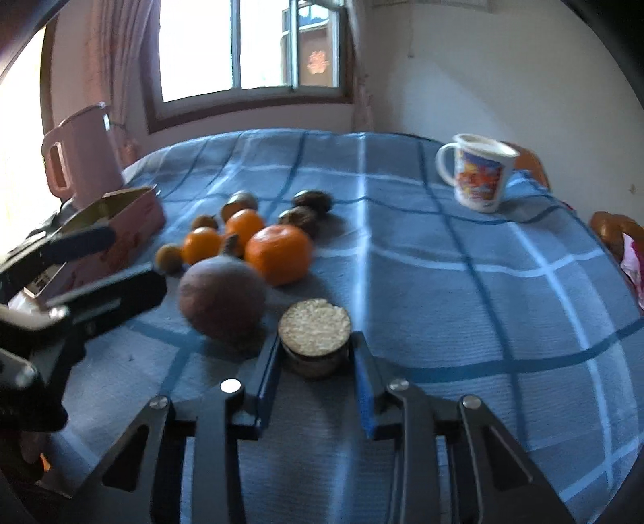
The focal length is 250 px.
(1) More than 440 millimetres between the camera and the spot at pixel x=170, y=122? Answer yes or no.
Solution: yes
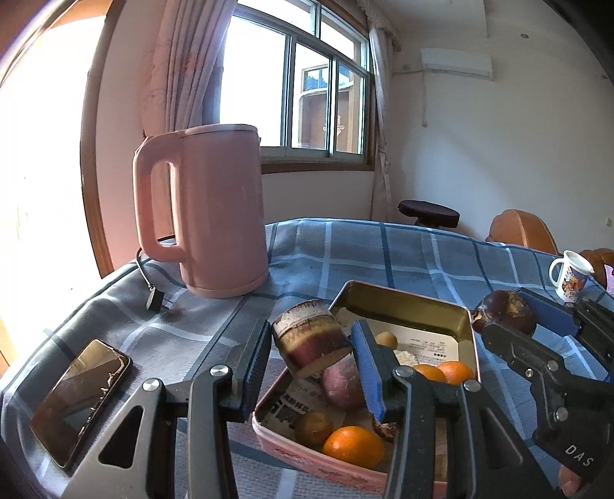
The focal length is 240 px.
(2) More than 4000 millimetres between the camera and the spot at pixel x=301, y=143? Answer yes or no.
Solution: no
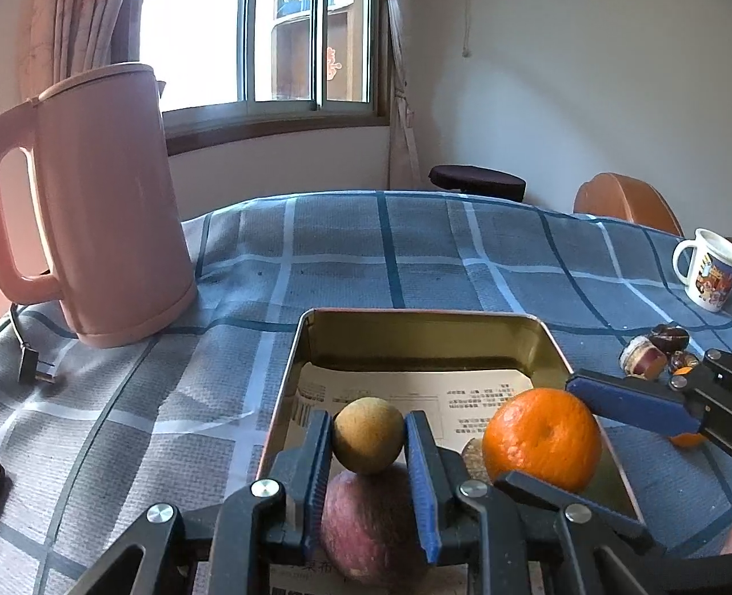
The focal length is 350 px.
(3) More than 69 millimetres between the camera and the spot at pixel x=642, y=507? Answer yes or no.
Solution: yes
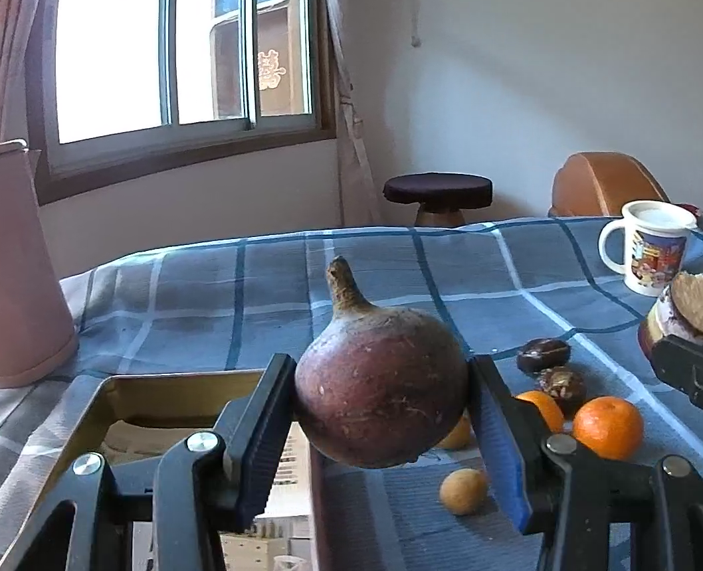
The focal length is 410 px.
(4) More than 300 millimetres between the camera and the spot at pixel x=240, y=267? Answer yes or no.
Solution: yes
